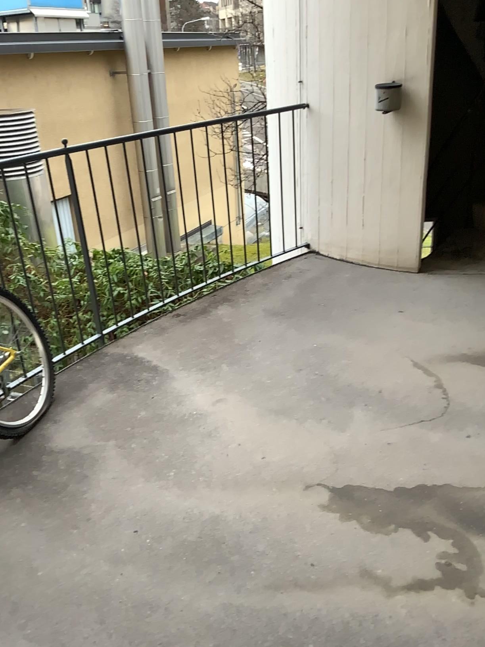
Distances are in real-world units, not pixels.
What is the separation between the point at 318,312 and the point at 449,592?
200cm

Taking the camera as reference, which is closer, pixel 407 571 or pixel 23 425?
pixel 407 571

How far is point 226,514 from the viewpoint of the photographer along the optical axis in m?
2.08

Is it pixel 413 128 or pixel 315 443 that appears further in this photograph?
pixel 413 128

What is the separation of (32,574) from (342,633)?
2.94 feet

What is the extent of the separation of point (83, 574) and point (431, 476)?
3.91 ft

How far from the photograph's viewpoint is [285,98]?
171 inches

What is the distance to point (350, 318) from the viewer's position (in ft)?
11.4

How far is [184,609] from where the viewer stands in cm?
173

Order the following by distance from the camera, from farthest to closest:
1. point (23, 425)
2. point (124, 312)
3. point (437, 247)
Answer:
point (437, 247) → point (124, 312) → point (23, 425)

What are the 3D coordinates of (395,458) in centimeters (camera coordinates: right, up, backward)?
(56, -49, -233)

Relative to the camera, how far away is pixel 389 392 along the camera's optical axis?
2758 millimetres

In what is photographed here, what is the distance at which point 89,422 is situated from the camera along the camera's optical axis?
2620 mm

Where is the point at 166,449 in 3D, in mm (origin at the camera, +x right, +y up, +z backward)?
(-290, -480, -2427)

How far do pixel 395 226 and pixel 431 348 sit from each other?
121 centimetres

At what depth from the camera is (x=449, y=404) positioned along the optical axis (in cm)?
265

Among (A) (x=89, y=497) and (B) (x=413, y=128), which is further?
(B) (x=413, y=128)

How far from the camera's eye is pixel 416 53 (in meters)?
3.65

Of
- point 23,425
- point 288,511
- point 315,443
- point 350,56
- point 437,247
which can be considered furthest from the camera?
point 437,247

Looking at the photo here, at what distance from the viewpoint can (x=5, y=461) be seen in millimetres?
2391

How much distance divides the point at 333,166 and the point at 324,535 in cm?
280

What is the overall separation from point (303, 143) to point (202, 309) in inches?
63.7

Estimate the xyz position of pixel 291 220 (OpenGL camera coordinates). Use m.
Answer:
(0.37, 0.78, -4.78)
